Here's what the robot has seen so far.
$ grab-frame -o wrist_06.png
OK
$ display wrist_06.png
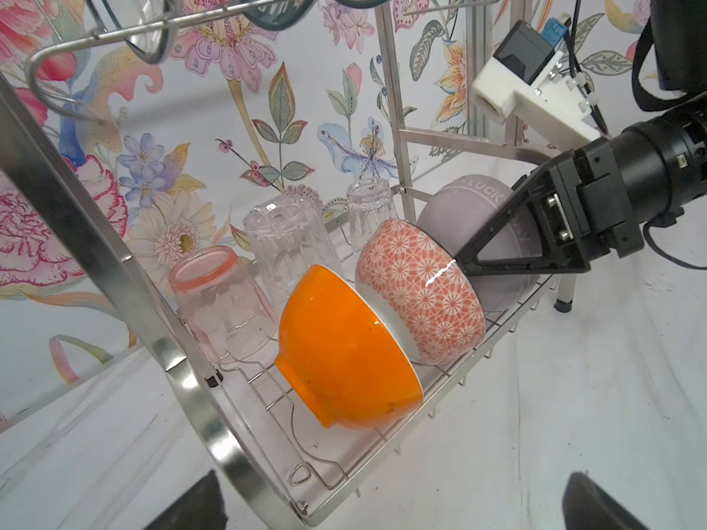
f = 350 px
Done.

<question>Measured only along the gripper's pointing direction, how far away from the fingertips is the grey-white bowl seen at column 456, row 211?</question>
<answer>20.4 centimeters</answer>
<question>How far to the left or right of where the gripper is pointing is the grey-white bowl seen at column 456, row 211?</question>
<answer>5.1 centimeters to the right</answer>
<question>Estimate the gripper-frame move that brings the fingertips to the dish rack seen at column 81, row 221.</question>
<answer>11.8 centimeters to the left / 5.2 centimeters up / 7.0 centimeters forward</answer>
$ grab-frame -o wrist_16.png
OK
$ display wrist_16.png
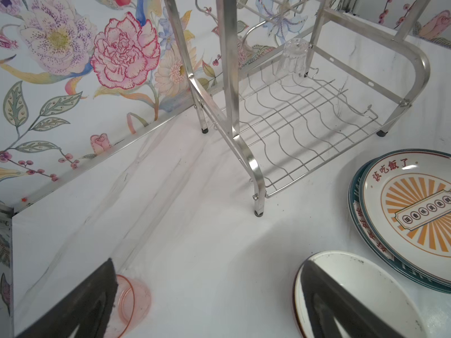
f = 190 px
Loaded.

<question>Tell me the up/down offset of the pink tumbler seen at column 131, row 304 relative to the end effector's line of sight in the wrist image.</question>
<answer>25.6 centimeters down</answer>
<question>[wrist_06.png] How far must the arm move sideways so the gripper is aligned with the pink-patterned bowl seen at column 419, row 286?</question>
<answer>1.9 centimeters to the right</answer>
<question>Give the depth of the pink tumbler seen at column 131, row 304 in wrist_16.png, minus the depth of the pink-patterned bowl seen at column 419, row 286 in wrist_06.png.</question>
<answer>9.4 centimeters</answer>
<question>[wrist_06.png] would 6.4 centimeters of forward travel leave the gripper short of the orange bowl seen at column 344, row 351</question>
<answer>yes</answer>
